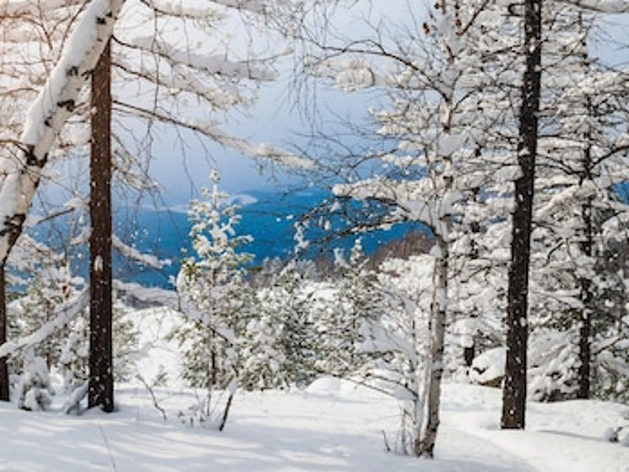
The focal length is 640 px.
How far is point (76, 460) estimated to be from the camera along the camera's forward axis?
19.9ft

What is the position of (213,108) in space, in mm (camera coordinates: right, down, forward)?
(-1481, -1856, 9140)

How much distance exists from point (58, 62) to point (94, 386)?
571 cm

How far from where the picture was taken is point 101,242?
8610 mm

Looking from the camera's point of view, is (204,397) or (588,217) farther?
(588,217)

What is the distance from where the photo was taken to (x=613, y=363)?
57.6 feet

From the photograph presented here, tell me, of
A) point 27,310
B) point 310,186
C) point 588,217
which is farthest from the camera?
point 27,310

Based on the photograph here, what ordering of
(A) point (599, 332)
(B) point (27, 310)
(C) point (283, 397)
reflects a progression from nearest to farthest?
(C) point (283, 397) < (A) point (599, 332) < (B) point (27, 310)

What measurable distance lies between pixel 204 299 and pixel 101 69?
1997cm

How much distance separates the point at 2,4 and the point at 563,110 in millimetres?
8493

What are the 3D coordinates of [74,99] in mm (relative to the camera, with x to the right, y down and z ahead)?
(-1741, -989, 4427)

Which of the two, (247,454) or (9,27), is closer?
(247,454)

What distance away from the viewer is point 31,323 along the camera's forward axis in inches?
1260

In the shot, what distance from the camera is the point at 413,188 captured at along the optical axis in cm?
858

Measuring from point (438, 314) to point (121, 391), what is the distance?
6.78 m

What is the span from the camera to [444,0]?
264 inches

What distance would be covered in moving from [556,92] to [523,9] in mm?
2066

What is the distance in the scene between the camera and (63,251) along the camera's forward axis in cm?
766

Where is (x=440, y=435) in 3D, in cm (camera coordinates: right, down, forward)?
(170, 274, 916)

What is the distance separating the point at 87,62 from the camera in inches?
171

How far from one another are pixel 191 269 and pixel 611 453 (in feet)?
20.6

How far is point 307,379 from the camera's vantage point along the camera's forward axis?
99.8 ft

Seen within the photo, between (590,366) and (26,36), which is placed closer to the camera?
(26,36)
